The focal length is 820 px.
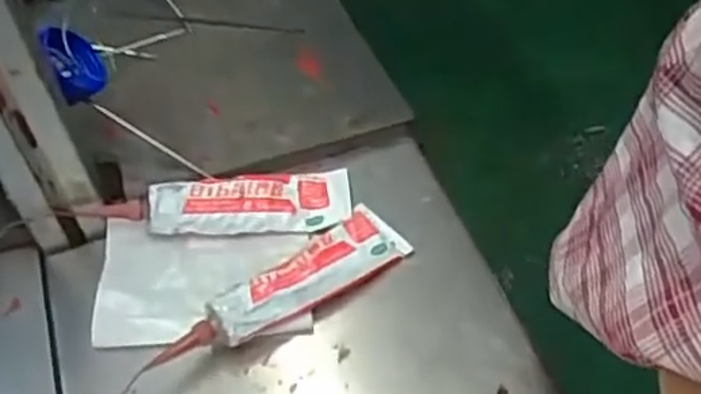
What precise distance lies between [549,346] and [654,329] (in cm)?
101.6

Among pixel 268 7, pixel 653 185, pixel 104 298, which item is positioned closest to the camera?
pixel 653 185

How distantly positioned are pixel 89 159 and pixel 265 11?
0.172 meters

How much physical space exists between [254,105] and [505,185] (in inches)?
37.78

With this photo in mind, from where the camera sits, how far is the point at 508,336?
40.1 centimetres

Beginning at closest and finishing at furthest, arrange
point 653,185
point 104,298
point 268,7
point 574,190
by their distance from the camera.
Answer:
1. point 653,185
2. point 104,298
3. point 268,7
4. point 574,190

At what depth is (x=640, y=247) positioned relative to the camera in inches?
11.22

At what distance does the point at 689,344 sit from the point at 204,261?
263 mm

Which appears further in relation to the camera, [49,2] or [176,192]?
[49,2]

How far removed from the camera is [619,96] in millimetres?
1463

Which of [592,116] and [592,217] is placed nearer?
[592,217]

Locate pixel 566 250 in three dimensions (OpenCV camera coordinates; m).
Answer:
(0.089, 0.022, 0.337)

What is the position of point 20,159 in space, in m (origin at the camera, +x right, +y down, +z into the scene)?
(-0.163, -0.018, 0.407)

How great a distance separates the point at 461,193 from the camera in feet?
4.562

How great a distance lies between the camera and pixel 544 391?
38.1 centimetres

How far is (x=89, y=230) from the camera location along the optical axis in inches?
17.88

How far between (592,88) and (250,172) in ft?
3.654

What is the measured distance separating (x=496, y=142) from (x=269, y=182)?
1.013m

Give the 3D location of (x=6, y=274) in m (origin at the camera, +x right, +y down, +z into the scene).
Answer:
(-0.186, 0.042, 0.444)

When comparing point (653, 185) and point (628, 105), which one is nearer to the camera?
point (653, 185)

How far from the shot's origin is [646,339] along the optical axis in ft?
0.848

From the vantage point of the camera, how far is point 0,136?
38.9 cm

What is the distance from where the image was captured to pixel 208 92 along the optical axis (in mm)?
504
